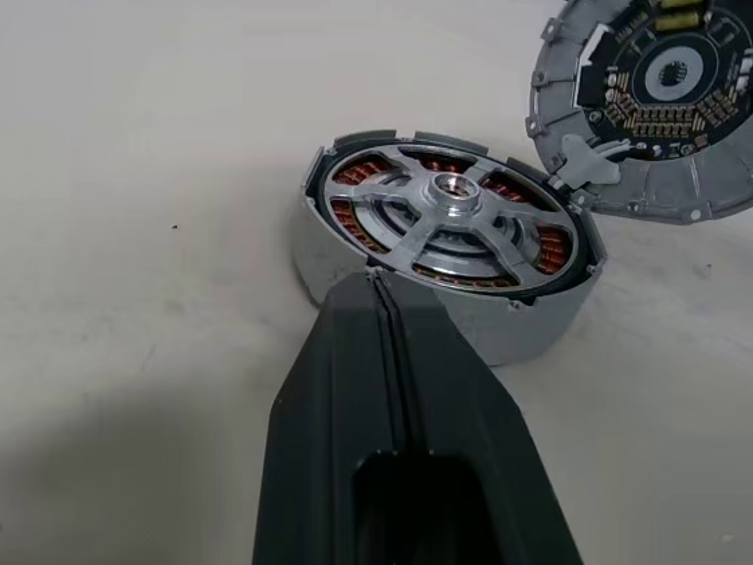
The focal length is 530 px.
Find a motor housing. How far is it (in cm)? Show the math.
Pixel: (502, 324)
Edges: (302, 192), (590, 292)
Span in pixels = sqrt((590 - 302)^2 + (292 - 192)^2) = 305 px
True span: about 8.6 cm
Depth = focal length * true span / span in pixels = 530 * 8.6 / 305 = 14.9 cm
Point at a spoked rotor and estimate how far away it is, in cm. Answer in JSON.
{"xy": [448, 203], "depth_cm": 15.7}
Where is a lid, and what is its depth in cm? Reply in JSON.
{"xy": [657, 82], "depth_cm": 15.3}
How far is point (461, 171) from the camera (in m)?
0.185
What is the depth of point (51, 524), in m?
0.099
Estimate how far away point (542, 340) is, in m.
0.150
